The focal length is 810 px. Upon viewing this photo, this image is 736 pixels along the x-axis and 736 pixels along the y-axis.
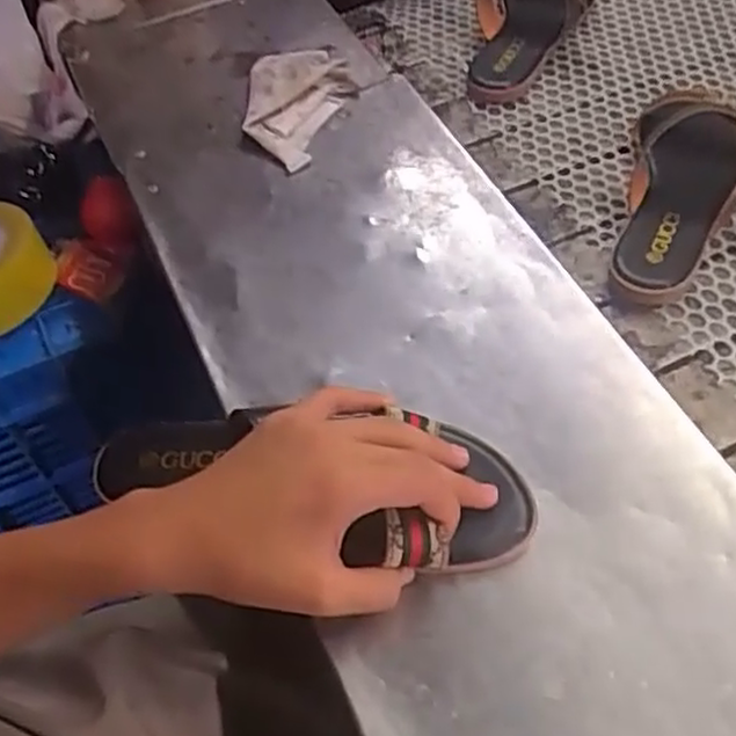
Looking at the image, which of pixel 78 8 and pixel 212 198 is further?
pixel 78 8

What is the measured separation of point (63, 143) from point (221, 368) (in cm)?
41.4

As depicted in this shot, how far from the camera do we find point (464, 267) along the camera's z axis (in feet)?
1.829

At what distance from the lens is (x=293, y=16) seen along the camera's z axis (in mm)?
744

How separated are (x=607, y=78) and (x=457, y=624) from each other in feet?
1.858

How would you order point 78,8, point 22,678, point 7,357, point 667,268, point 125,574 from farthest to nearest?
point 78,8 > point 7,357 > point 667,268 > point 22,678 > point 125,574

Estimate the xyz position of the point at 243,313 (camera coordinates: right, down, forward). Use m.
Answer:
(-0.084, -0.037, 0.548)

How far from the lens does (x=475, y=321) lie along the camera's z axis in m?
0.533

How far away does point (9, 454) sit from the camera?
73.4cm

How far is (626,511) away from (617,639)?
7.1 centimetres

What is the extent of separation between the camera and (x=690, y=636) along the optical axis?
403mm

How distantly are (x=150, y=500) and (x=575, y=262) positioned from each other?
0.352 meters

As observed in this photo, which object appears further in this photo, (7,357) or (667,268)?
(7,357)

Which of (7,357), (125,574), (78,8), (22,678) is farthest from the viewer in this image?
(78,8)

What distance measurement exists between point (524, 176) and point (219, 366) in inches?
12.00

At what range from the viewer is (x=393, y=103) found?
66.4 cm

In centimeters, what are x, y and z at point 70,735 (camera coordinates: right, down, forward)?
(-15.8, 19.5, 44.2)

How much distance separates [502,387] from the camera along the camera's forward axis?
0.501 m

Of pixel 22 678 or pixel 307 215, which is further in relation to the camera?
pixel 307 215

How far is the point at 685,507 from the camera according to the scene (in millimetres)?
444

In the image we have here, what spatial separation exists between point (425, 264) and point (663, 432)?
19.5 centimetres

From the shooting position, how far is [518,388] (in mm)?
499

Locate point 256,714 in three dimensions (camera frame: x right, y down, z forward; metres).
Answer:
(-0.064, 0.200, 0.479)
